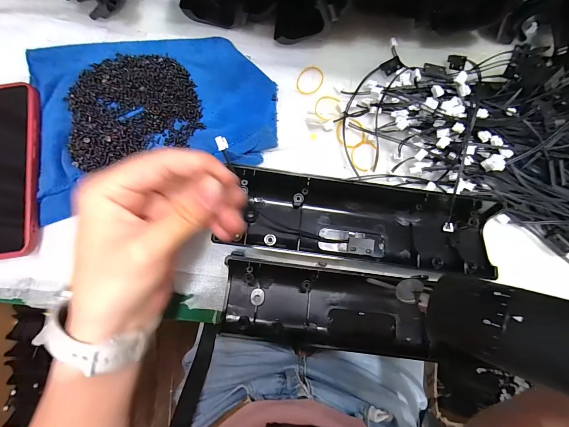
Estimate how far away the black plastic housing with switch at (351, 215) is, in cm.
27.3
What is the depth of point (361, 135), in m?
0.292
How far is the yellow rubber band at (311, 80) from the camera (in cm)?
30.1
